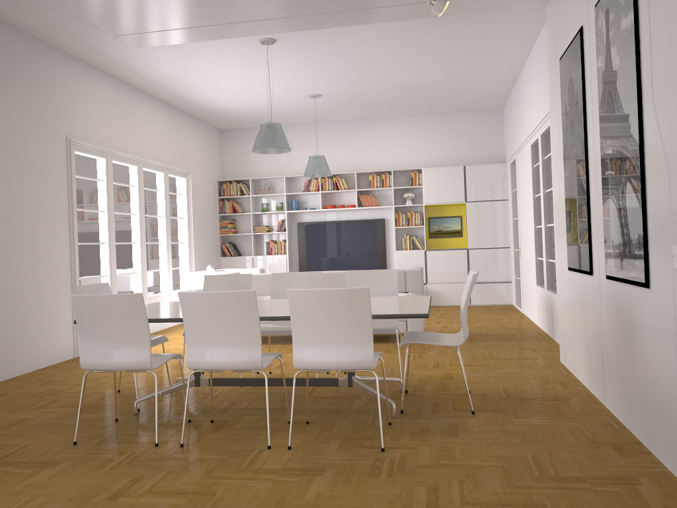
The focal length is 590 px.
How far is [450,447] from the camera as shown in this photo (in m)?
3.31

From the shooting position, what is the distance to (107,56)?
6.95 m

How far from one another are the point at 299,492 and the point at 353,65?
6.00 meters

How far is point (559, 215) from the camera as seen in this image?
5.23m

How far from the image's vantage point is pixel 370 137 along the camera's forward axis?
11.0 m

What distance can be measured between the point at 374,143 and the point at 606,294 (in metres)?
7.57

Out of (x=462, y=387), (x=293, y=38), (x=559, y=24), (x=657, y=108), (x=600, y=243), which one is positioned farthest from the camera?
(x=293, y=38)

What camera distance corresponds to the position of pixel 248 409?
14.0 ft

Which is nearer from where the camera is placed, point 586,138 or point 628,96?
point 628,96

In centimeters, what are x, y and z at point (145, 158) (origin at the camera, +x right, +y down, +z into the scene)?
(-277, -120, 844)

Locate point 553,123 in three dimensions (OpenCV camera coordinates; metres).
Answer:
(1.96, -1.08, 5.36)

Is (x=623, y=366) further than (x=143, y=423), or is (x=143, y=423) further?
(x=143, y=423)

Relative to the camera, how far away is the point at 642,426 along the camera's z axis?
323cm

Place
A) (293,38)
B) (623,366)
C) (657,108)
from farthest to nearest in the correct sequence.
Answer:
(293,38) > (623,366) > (657,108)

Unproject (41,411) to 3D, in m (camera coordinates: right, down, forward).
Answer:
(-2.23, 1.28, 4.40)

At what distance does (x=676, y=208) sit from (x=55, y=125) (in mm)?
6142

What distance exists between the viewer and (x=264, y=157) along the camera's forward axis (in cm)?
1137

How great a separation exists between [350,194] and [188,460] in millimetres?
8090

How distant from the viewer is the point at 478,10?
5525mm

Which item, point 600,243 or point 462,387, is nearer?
point 600,243

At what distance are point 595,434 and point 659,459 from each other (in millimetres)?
454

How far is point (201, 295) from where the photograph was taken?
338 cm

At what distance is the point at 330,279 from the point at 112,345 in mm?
3556
